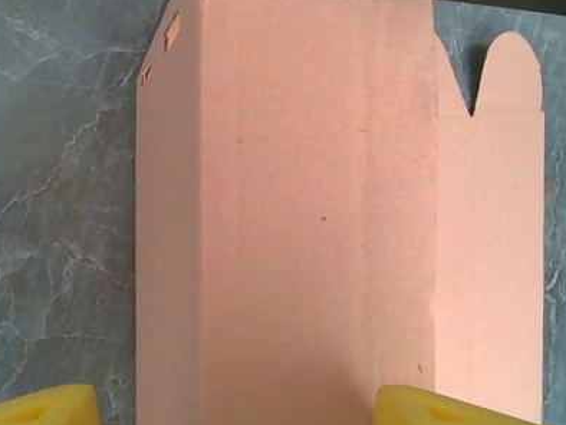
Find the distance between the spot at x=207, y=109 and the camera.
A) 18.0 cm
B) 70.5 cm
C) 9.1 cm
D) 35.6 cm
C
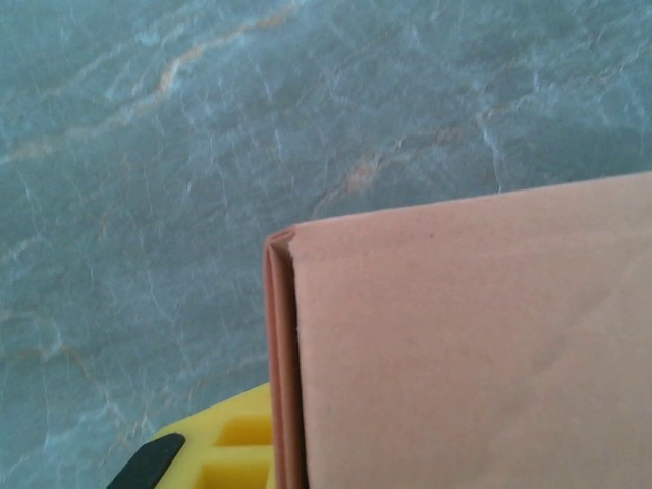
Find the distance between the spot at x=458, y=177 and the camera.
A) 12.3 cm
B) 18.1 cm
B
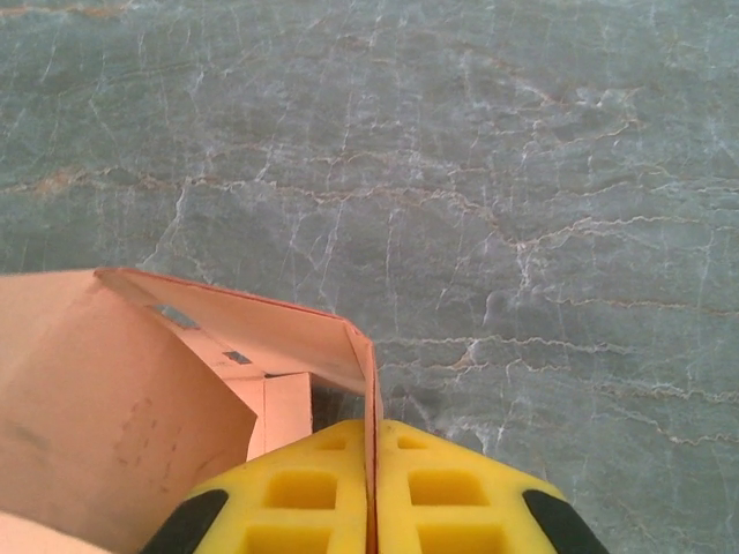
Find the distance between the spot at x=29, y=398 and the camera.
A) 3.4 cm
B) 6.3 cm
B
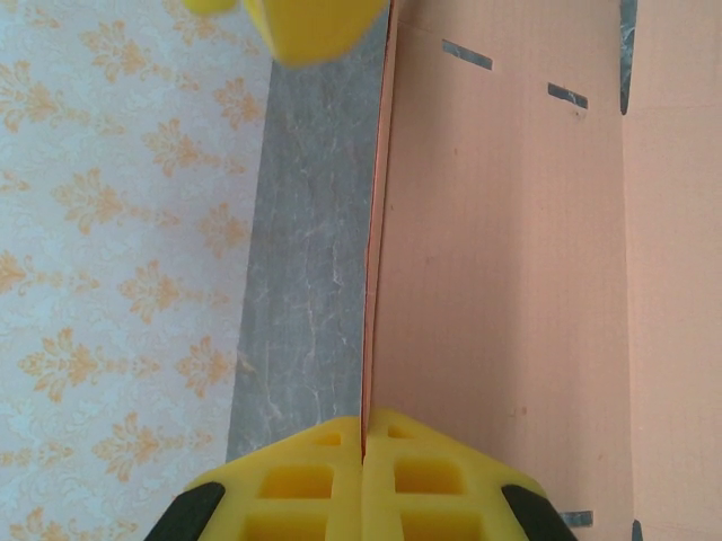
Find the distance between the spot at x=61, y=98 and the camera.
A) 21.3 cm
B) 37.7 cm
B
